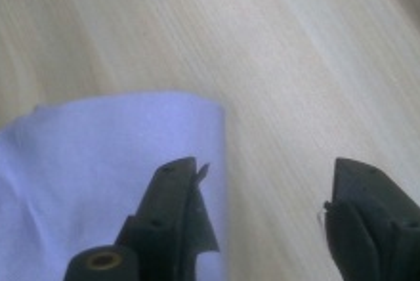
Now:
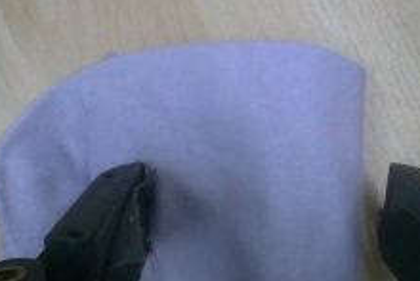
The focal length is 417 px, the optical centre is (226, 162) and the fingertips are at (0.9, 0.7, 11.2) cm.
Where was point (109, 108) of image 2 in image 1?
[39, 145]
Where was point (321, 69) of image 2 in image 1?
[188, 108]
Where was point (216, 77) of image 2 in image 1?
[119, 119]
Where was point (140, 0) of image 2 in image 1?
[62, 66]
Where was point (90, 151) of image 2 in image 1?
[26, 180]
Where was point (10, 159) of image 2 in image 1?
out of view
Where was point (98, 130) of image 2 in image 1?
[30, 163]
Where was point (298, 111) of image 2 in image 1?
[173, 138]
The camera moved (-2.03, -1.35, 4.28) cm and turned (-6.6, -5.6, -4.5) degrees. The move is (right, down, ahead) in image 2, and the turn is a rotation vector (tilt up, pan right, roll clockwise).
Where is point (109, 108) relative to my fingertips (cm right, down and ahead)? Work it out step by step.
Same point in image 1: (39, 145)
Lens distortion: small
Corrected for the turn = (39, 145) rotated by (6.6, 5.6, 4.5) degrees = (88, 85)
Shift in y = 85 − 108 = -23 px
Pixels from centre = 85 − 162 = -77 px
Depth = (focal length × move down − pixels from centre × move ahead) ÷ shift = (417 × (-1.35) − (-77) × 4.28) ÷ (-23) = (-562.95 − (-329.56)) ÷ (-23) = -233.39 ÷ (-23) = 10.1 cm
Right of the camera = (x − centre x) × depth ÷ focal length = (109 − 226) × 10.1 ÷ 417 = -2.8 cm
Down from the camera = (y − centre y) × depth ÷ focal length = (108 − 162) × 10.1 ÷ 417 = -1.3 cm
Offset = (right, down, depth) − fingertips = (-2.8, -1.3, 10.1) − (0.9, 0.7, 11.2) = (-3.7, -2.0, -1.1) cm
Would the fingertips close on that exact spot? no
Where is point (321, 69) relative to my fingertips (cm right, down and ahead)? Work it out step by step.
Same point in image 1: (188, 108)
Lens distortion: small
Corrected for the turn = (188, 108) rotated by (6.6, 5.6, 4.5) degrees = (235, 57)
Shift in x = 235 − 321 = -86 px
Pixels from centre = 235 − 226 = 9 px
Depth = (focal length × move right − pixels from centre × move ahead) ÷ shift = (417 × (-2.03) − 9 × 4.28) ÷ (-86) = (-846.51 − 38.52) ÷ (-86) = -885.03 ÷ (-86) = 10.3 cm
Right of the camera = (x − centre x) × depth ÷ focal length = (321 − 226) × 10.3 ÷ 417 = 2.3 cm
Down from the camera = (y − centre y) × depth ÷ focal length = (69 − 162) × 10.3 ÷ 417 = -2.3 cm
Offset = (right, down, depth) − fingertips = (2.3, -2.3, 10.3) − (0.9, 0.7, 11.2) = (1.4, -3.0, -0.9) cm
Would the fingertips close on that exact spot? no
